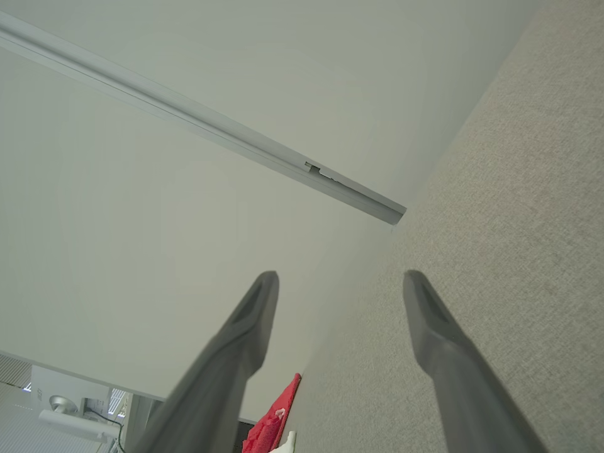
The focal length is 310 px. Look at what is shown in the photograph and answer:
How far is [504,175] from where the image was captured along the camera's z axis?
238 mm

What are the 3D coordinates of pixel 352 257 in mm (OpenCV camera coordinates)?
(133, 81, 812)

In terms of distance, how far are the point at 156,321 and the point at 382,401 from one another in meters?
0.873

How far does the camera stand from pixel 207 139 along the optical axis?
71.3 cm

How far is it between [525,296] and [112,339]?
1151 millimetres

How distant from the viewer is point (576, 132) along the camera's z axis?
0.609 feet

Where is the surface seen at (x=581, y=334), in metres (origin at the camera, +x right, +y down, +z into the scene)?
(0.136, 0.052, 0.131)

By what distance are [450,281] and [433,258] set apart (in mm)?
44

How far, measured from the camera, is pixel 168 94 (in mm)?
669

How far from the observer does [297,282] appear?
860 mm

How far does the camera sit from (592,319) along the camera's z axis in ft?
0.424

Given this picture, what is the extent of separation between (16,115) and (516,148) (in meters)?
0.925

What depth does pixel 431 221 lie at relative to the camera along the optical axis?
32.4 cm

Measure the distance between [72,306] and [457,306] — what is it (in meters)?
1.093

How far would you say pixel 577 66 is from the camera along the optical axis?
21.2 centimetres

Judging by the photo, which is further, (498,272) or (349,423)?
(349,423)

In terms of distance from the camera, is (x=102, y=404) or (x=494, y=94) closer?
(x=494, y=94)

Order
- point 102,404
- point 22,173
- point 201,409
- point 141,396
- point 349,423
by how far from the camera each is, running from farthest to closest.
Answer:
point 102,404 > point 141,396 > point 22,173 > point 349,423 > point 201,409

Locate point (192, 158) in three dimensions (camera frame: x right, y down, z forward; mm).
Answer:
(-241, -149, 735)

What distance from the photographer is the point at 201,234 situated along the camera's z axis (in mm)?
817

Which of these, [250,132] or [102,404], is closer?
[250,132]

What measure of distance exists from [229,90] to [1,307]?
974 millimetres

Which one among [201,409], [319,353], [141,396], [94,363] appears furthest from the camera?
[141,396]
